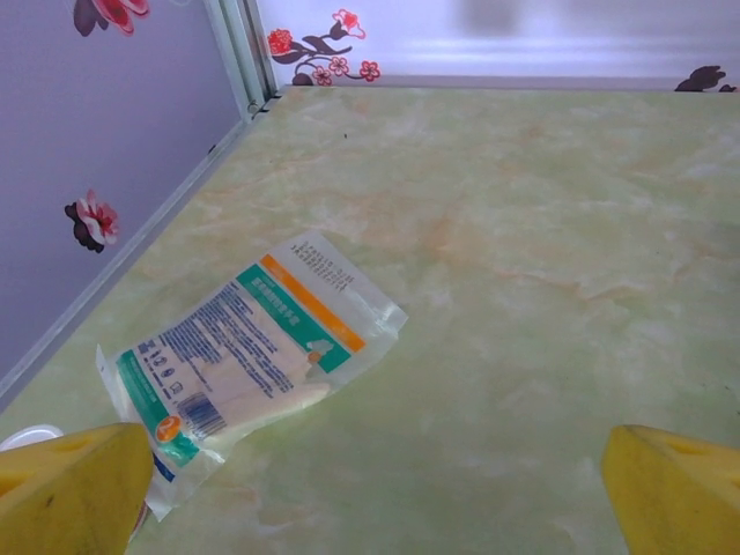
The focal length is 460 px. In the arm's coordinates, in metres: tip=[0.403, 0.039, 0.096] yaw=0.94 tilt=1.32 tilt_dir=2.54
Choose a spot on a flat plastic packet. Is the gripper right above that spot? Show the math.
Flat plastic packet: pixel (250, 352)
Where the gripper would land: (396, 541)
Gap right in the picture ≈ -0.063 m
Gap up in the picture ≈ 0.075 m
Picture right, in the arm's axes = (cos(yaw), sin(yaw)) = (cos(0.94), sin(0.94)) = (0.590, 0.808)
Picture up, in the arm's axes = (-sin(yaw), cos(yaw)) = (-0.808, 0.590)
Move = gap right · picture right + gap up · picture up = -0.063 · (0.590, 0.808) + 0.075 · (-0.808, 0.590) = (-0.098, -0.007) m
New position = tip + move = (0.403, 0.039) + (-0.098, -0.007) = (0.305, 0.032) m
Distance to move = √((-0.098)² + (-0.007)²) = 0.098 m
Lined up (within 0.02 m)? 0.098 ≥ 0.02, so no
